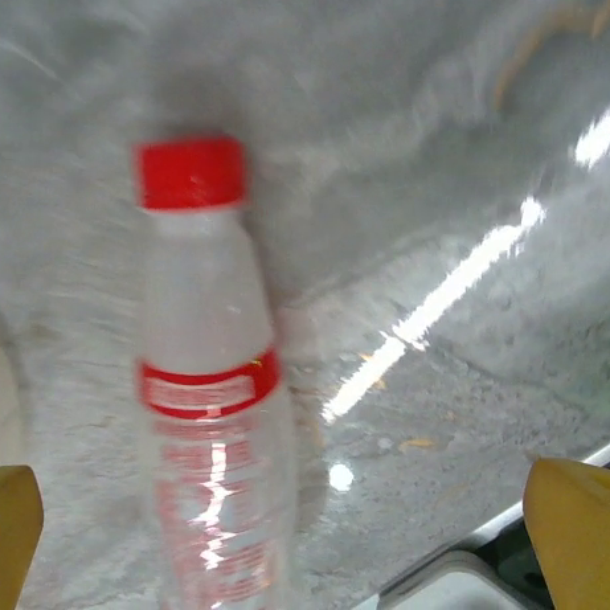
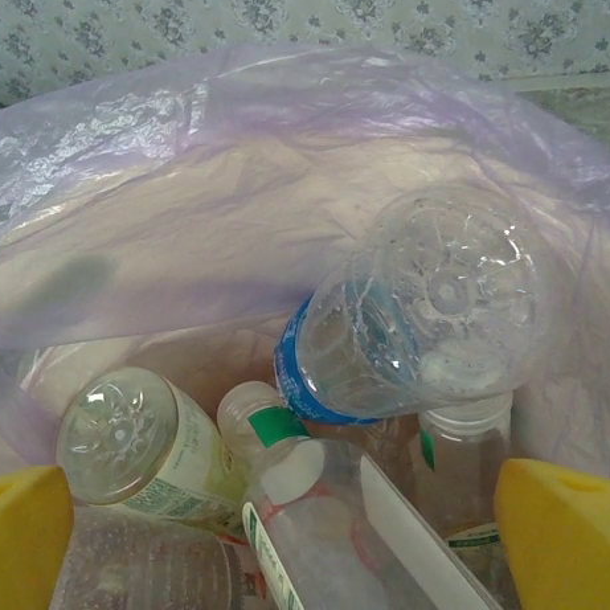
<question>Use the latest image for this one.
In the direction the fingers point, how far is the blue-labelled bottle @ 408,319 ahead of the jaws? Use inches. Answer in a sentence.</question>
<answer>Only counting the approach direction, the blue-labelled bottle @ 408,319 is forward of the fingertip plane by 3.0 inches.</answer>
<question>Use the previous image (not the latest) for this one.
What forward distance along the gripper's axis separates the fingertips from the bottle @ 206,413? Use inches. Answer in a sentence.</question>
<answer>The forward distance from the fingertips along the gripper's axis to the bottle @ 206,413 is 1.9 inches.</answer>
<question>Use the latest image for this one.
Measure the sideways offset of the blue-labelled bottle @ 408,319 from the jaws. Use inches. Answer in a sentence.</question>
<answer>The arm's lateral step to align the jaws with the blue-labelled bottle @ 408,319 is 1.6 inches right.</answer>
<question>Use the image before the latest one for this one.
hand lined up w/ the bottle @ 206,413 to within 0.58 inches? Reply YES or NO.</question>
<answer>NO</answer>
